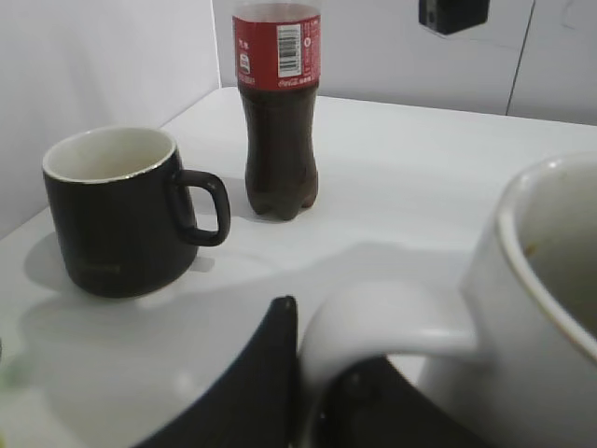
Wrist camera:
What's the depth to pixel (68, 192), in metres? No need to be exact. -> It's 0.27 metres away.
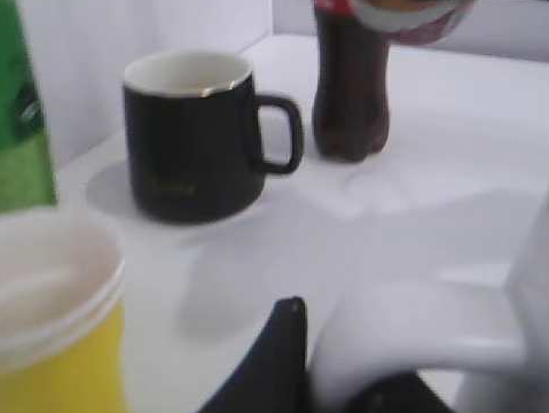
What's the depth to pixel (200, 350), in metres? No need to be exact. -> It's 0.28 metres away.
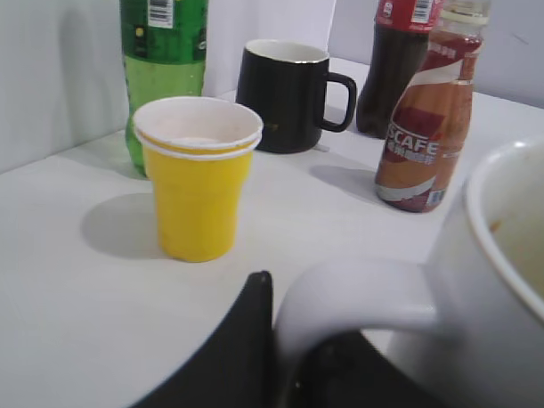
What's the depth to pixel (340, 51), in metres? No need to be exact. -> It's 0.75 metres away.
